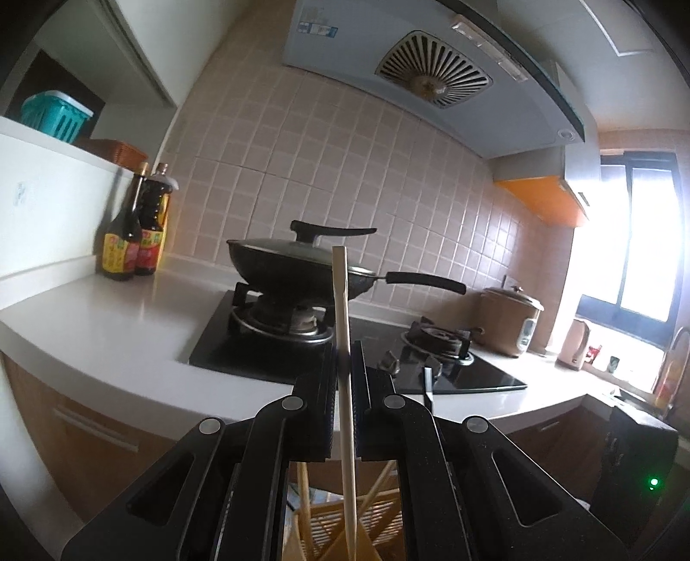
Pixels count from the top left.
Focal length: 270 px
Q1. In the actual world, pixel x=166, y=108 is how far from pixel x=531, y=286? I need it in centimeters. Number only.
A1. 179.6

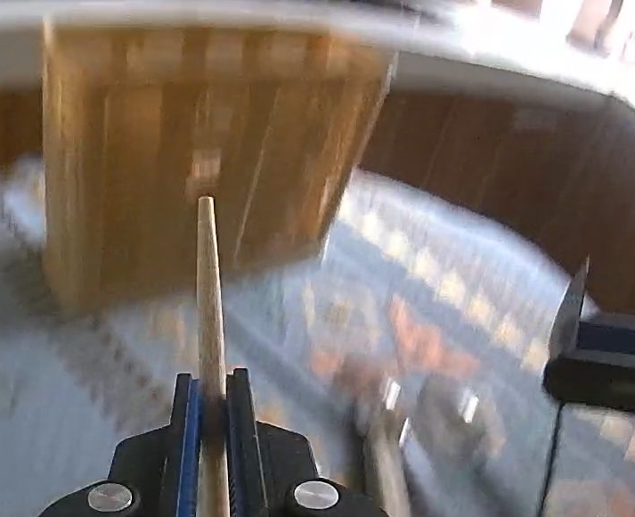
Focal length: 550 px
Q2. In the actual world, pixel x=62, y=109 is how far from pixel x=531, y=515? I need it in centimeters. Number only.
A2. 31.9

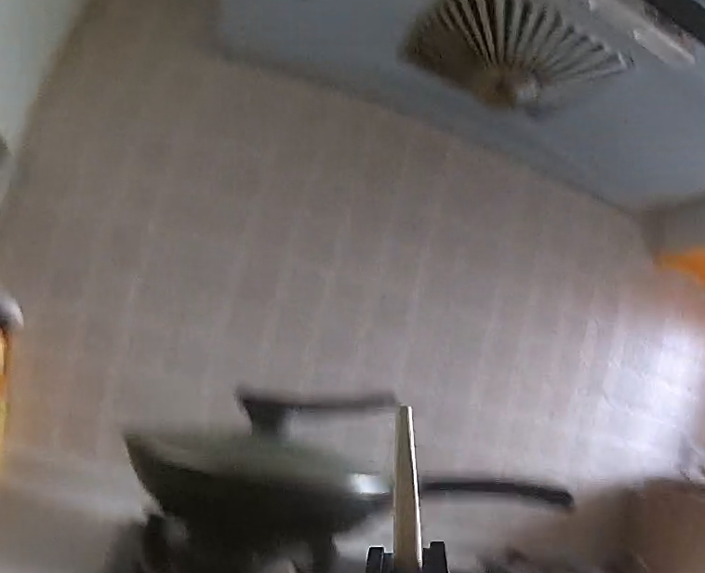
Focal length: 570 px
Q3. In the actual world, pixel x=448, y=539 is how far from pixel x=299, y=523? I need it in centimeters. Number only.
A3. 53.9

